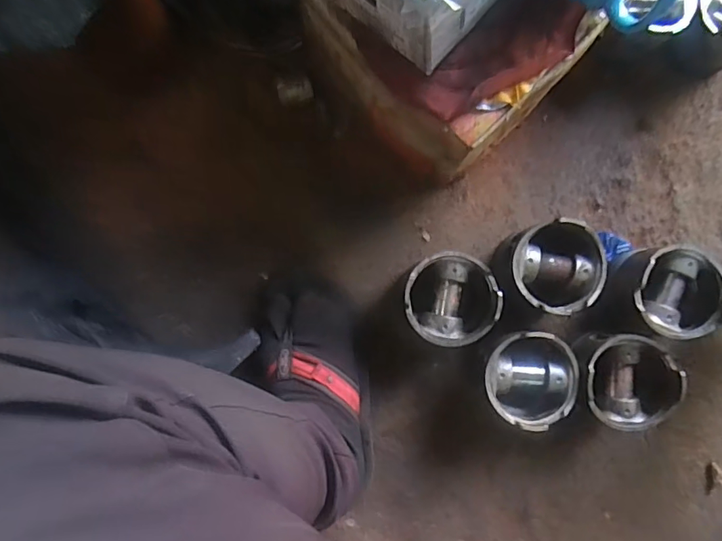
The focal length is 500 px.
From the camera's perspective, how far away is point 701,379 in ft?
1.90

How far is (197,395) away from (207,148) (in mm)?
410

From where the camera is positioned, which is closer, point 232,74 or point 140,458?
point 140,458

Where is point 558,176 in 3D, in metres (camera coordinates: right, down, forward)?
(0.230, -0.110, 0.578)

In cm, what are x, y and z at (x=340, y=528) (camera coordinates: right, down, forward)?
(-2.3, 29.1, 56.0)

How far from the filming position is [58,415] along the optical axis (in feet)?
0.52

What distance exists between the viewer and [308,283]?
0.56 metres

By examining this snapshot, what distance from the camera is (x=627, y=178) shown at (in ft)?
1.90

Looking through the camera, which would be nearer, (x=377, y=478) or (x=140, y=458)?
(x=140, y=458)

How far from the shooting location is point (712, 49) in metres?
0.58

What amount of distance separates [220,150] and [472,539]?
529 millimetres

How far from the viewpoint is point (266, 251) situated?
569mm

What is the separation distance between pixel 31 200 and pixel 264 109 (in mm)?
281

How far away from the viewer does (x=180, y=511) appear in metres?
0.17

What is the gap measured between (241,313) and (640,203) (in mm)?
479

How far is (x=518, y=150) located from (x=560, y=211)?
8.7cm

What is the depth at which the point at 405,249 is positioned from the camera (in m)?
0.57

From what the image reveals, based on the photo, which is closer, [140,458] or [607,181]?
[140,458]

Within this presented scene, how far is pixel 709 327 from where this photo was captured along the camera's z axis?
496 millimetres

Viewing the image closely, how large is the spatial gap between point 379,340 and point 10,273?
38.2 centimetres

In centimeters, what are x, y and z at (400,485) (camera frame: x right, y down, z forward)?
(4.4, 24.4, 56.3)
